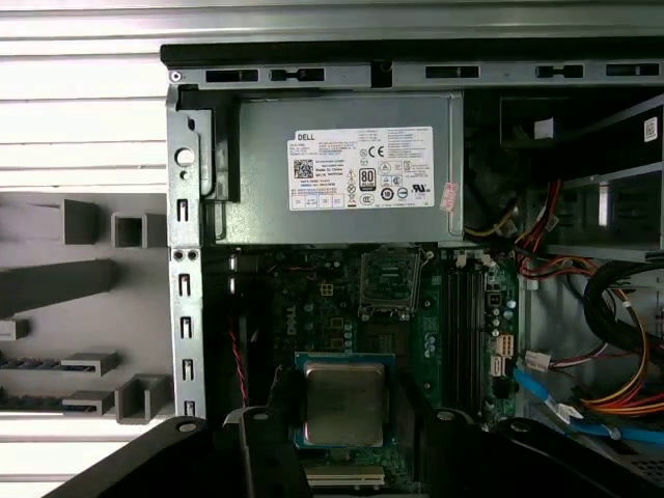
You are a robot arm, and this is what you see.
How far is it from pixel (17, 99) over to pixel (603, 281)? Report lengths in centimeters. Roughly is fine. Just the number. 53
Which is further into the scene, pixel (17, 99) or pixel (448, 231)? pixel (17, 99)
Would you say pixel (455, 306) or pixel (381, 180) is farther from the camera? pixel (455, 306)
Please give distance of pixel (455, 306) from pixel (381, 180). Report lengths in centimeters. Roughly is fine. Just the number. 19
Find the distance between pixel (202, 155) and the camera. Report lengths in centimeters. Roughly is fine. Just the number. 21
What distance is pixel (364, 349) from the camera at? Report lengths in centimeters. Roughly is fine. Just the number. 37
